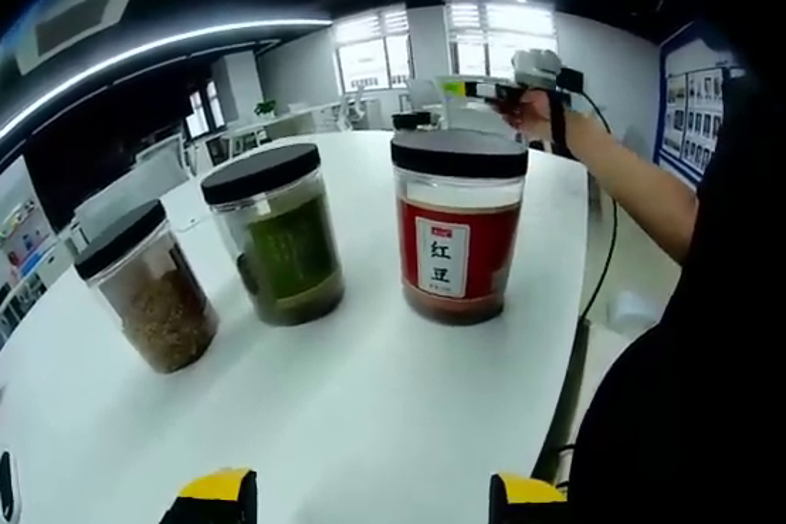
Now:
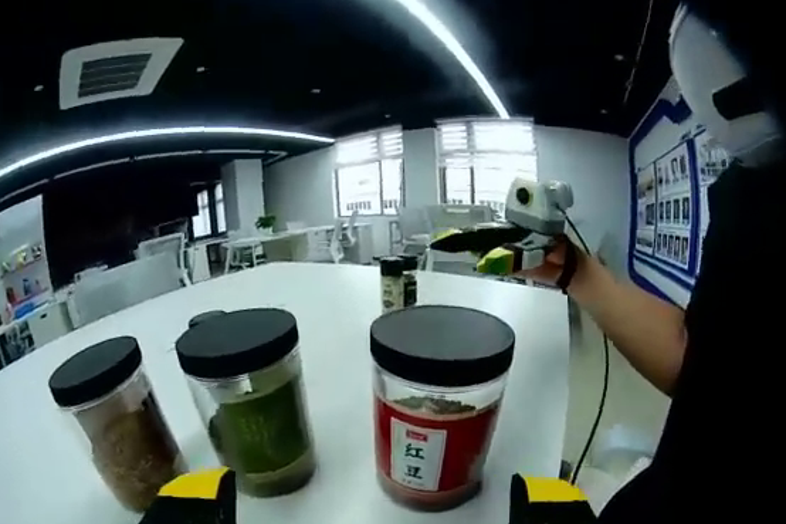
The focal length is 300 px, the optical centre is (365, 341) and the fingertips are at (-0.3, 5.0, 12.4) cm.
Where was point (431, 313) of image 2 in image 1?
[447, 132]
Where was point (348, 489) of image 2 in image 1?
[376, 310]
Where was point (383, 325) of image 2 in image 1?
[403, 136]
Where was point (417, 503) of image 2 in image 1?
[445, 315]
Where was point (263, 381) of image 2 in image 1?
[287, 198]
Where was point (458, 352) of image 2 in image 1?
[477, 149]
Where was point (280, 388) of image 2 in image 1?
[305, 204]
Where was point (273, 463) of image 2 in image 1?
[302, 285]
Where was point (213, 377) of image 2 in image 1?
[237, 199]
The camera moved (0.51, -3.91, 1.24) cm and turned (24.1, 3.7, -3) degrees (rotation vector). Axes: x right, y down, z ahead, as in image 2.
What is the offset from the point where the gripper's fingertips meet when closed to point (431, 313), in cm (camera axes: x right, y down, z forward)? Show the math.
In image 1: (447, 132)
Lens distortion: too large to triangulate
Depth: about 18.5 cm
Right of the camera = (x - centre x) * depth / focal length = (431 - 365) * 18.5 / 300 = 4.1 cm
Down from the camera = (y - centre y) * depth / focal length = (313 - 341) * 18.5 / 300 = -1.7 cm
Offset = (right, down, depth) - fingertips = (4.1, -1.7, 18.5) - (-0.3, 5.0, 12.4) = (4.4, -6.7, 6.1) cm
If I closed now, would that point be between the fingertips? no
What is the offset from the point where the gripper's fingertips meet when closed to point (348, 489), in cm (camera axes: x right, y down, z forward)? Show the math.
In image 1: (376, 310)
Lens distortion: too large to triangulate
Depth: about 20.4 cm
Right of the camera: about -1.2 cm
Down from the camera: about 11.0 cm
Offset = (right, down, depth) - fingertips = (-1.2, 11.0, 20.4) - (-0.3, 5.0, 12.4) = (-0.9, 6.0, 8.0) cm
If I closed now, would that point be between the fingertips? no
